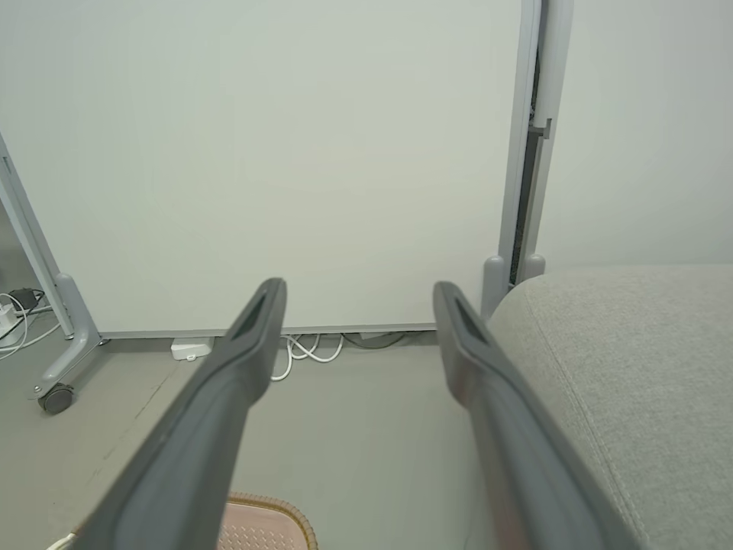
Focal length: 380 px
1. Distance between the surface at [369, 496] and the surface at [681, 457] please
18.6 inches
2. What is the Euclidean distance between the surface at [602, 75] and the surface at [57, 466]?
46.2 inches
3. Please report the distance between the lens and the surface at [673, 186].
26.4 inches
